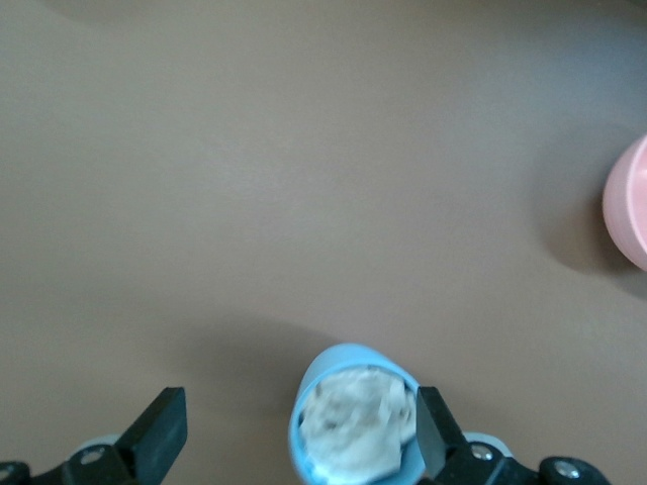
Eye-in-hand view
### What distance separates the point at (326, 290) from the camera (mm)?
319 millimetres

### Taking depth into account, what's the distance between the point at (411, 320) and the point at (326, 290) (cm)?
7.5 centimetres

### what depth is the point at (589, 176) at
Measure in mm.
338 millimetres

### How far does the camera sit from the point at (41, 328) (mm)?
303 millimetres

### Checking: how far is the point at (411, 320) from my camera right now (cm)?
32.3 centimetres

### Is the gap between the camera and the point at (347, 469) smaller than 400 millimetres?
yes

